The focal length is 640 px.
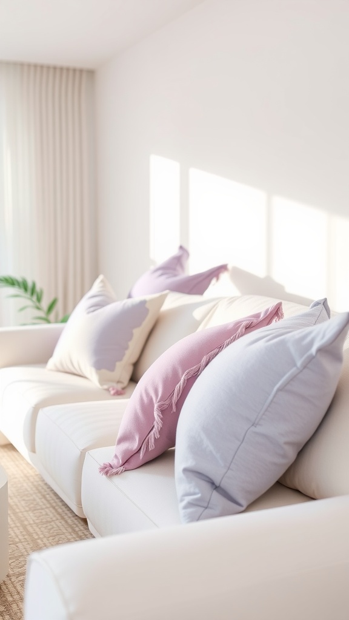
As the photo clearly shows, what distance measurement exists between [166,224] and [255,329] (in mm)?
2362

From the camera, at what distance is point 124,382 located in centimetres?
288

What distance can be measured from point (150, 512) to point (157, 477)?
0.18 meters

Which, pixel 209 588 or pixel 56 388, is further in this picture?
pixel 56 388

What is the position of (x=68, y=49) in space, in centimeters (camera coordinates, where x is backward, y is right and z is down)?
(-435, -73, -177)

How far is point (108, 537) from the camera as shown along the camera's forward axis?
1.03 meters

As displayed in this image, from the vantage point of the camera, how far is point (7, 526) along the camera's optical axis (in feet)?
6.17

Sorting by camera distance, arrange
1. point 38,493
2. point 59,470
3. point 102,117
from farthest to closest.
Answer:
point 102,117, point 38,493, point 59,470

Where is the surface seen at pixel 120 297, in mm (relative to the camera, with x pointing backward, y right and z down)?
(-4750, -399, -92)

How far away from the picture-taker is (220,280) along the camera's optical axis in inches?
135

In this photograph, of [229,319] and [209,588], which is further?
[229,319]

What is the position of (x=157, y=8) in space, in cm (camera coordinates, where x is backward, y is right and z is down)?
(-351, -9, -166)

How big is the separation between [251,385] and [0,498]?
2.93ft

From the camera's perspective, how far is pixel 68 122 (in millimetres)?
4957

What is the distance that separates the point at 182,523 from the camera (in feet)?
4.64

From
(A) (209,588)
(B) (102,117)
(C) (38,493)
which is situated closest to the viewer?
(A) (209,588)

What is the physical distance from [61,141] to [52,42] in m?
0.93

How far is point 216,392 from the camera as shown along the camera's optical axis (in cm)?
144

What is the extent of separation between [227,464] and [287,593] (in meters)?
0.43

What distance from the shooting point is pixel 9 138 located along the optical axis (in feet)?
15.8

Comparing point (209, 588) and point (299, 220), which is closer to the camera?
point (209, 588)

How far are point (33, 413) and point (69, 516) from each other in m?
0.44

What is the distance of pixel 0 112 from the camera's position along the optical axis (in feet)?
15.8
